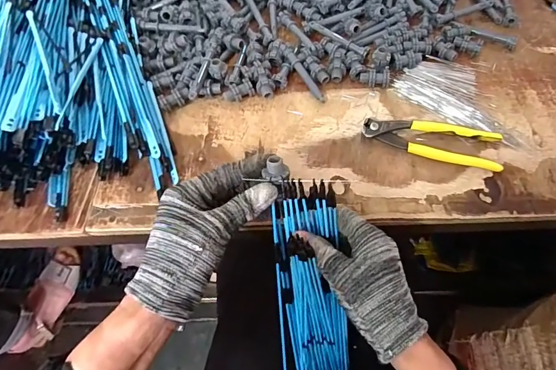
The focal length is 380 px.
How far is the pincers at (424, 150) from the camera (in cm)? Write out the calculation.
Opposite edges: (366, 118), (496, 142)
Actual size ~ 15.9 cm
Size in the image = sqrt((496 - 366)**2 + (142 - 118)**2) = 132 px
Depth = focal length * actual size / size in the image = 380 * 15.9 / 132 = 45.8 cm
